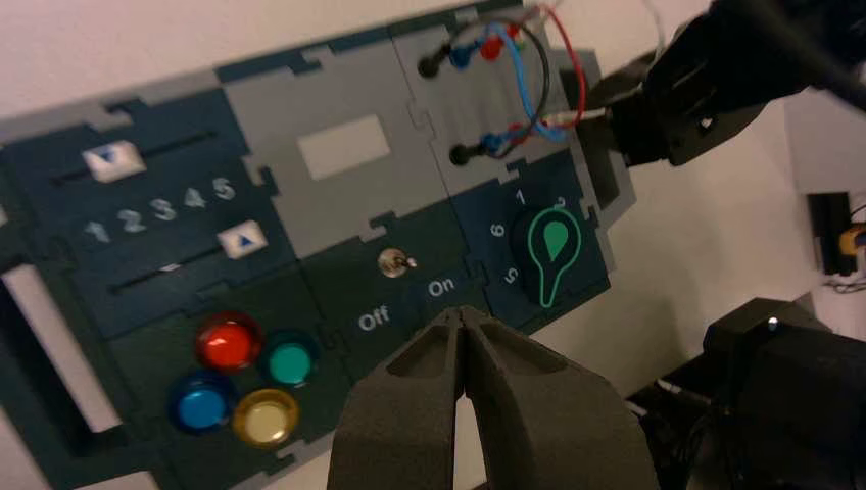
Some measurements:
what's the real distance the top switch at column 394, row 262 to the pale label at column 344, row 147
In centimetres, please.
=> 7.3 centimetres
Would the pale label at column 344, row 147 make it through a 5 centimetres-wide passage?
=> yes
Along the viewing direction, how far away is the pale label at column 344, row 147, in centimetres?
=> 25.3 centimetres
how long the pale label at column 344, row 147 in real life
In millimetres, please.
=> 48 millimetres
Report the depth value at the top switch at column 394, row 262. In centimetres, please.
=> 26.5 centimetres
